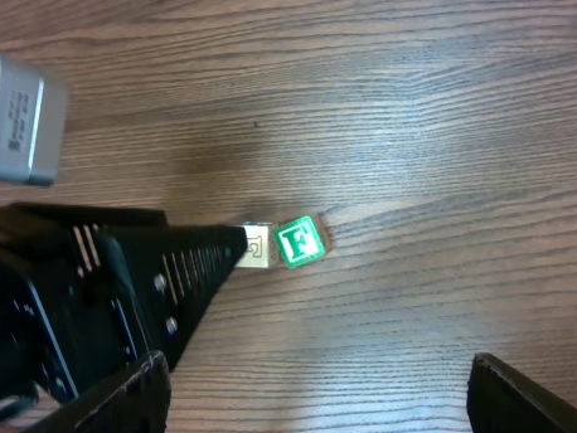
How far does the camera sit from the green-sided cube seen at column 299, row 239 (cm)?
28.6 cm

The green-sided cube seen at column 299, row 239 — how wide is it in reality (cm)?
3.0 cm

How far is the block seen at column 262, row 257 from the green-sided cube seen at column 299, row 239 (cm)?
3.0 cm

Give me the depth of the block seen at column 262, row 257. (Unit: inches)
11.6 in

